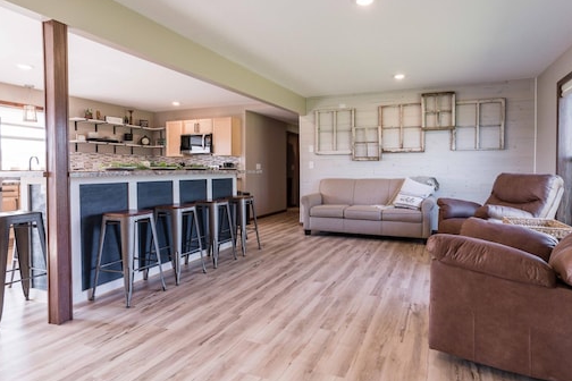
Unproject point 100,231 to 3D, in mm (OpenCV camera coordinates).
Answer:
(-1495, 329, 2794)

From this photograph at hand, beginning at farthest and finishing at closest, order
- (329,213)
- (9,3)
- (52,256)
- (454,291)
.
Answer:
(329,213), (52,256), (9,3), (454,291)

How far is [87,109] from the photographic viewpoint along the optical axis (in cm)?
619

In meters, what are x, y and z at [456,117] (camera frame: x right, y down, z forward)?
(2.66, -1.14, 5.00)

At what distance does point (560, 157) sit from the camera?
11.7 feet

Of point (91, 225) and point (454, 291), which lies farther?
point (91, 225)

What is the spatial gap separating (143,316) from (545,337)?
7.77ft

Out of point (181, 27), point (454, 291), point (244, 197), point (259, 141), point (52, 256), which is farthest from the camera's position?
point (259, 141)

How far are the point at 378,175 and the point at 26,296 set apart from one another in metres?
4.74

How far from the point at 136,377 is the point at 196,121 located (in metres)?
5.66

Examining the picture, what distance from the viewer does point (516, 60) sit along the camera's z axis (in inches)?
149

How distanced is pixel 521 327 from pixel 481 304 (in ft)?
0.58

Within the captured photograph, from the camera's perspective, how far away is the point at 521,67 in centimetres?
405

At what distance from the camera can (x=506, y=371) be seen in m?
1.65

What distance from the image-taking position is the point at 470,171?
4.98 meters

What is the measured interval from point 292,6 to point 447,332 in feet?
8.13

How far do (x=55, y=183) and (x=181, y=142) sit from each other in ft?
15.7

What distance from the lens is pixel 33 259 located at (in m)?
2.87

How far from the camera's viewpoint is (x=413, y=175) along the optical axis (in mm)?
5357

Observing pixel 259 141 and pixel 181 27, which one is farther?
pixel 259 141

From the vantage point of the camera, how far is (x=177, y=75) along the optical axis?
179 inches

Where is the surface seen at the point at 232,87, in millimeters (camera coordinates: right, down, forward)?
(-647, -1255, 4036)

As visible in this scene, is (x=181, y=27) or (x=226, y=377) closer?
(x=226, y=377)
